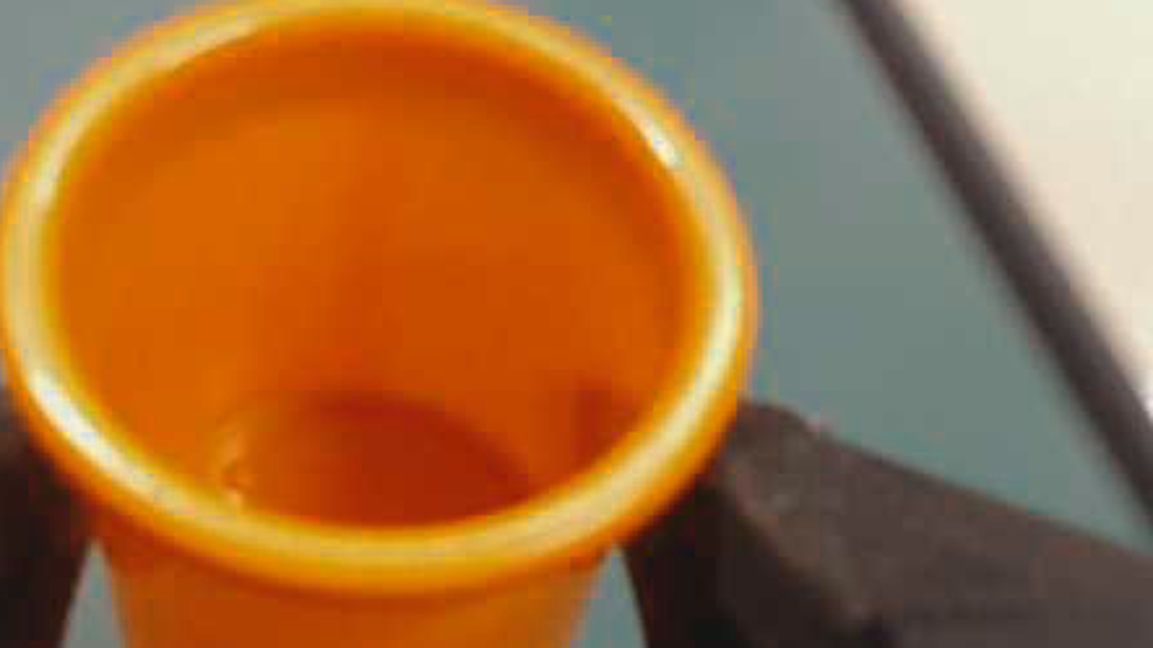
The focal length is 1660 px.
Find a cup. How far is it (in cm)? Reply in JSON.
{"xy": [376, 282], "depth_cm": 14.7}
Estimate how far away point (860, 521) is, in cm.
11.2
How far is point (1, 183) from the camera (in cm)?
23.9
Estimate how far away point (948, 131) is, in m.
0.240
